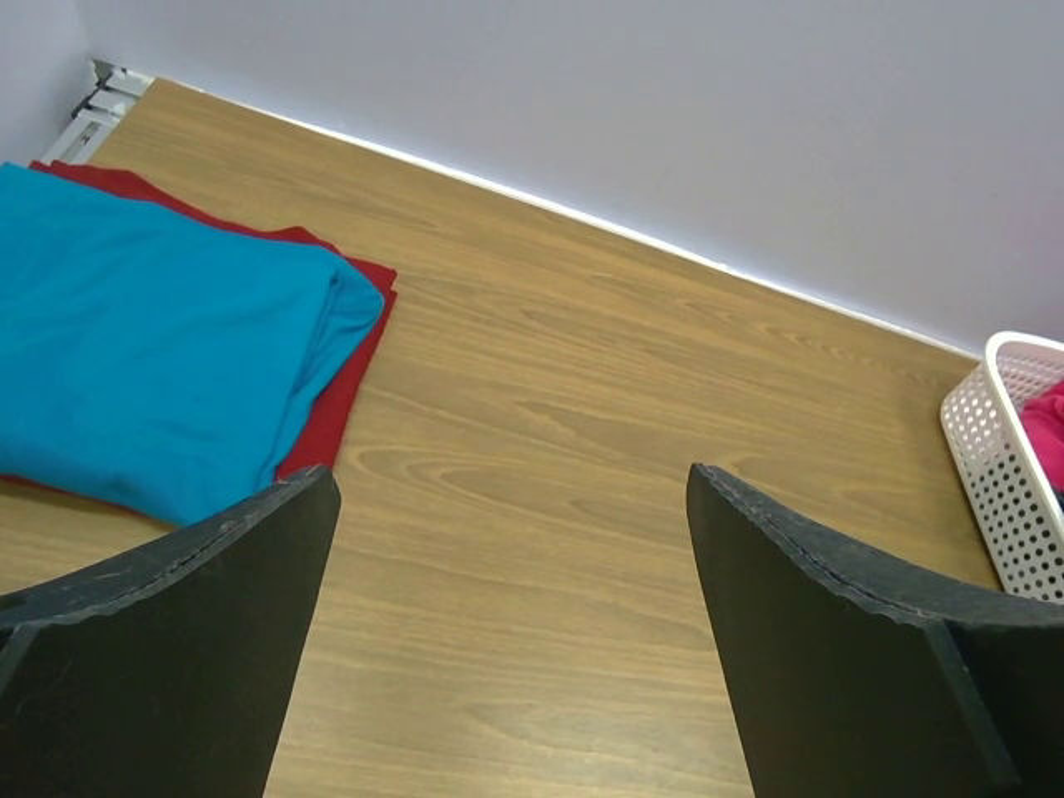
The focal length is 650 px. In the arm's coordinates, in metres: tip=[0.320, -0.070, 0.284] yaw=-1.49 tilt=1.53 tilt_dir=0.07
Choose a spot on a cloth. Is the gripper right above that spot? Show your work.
Cloth: pixel (172, 344)
Going straight down, the gripper lands at: (365, 717)
Offset right in the picture ~ -0.150 m
Offset up in the picture ~ 0.191 m
Picture right, in the arm's axes = (cos(yaw), sin(yaw)) = (cos(-1.49), sin(-1.49)) = (0.081, -0.997)
Picture up, in the arm's axes = (-sin(yaw), cos(yaw)) = (0.997, 0.081)
Move = offset right * picture right + offset up * picture up = -0.150 * (0.081, -0.997) + 0.191 * (0.997, 0.081) = (0.178, 0.165) m
Target = tip + move = (0.320, -0.070) + (0.178, 0.165) = (0.498, 0.095) m
Distance to move = sqrt(0.178**2 + 0.165**2) = 0.243 m
Lined up (within 0.02 m)? 0.243 >= 0.02, so no
